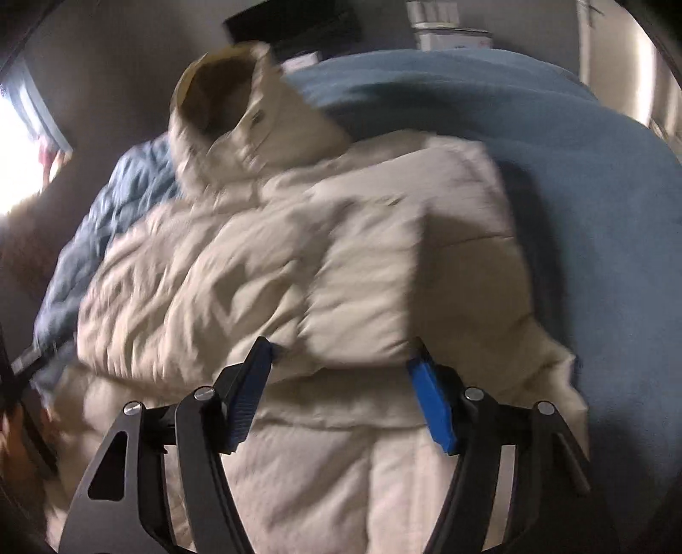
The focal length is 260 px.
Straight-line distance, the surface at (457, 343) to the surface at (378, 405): 6 centimetres.
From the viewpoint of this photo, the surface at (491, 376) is 12 centimetres away.
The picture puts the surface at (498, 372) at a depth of 12 centimetres.
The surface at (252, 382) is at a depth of 9 centimetres.
